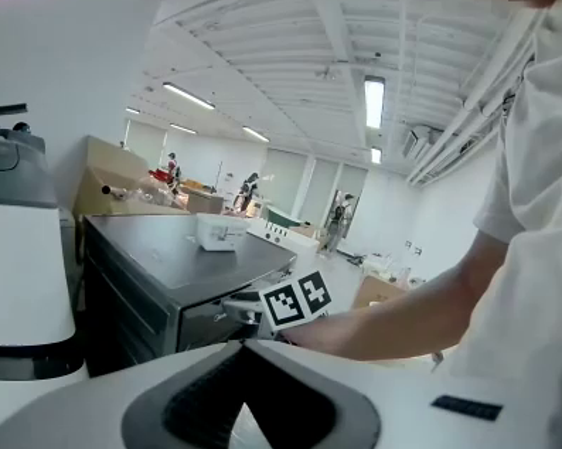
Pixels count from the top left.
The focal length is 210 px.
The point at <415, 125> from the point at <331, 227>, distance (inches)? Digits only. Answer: 103.3
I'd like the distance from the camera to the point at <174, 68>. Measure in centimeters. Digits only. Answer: 274.2
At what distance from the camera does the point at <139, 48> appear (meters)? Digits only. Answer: 1.091
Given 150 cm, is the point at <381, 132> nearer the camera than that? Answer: no
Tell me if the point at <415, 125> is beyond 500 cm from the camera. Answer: no
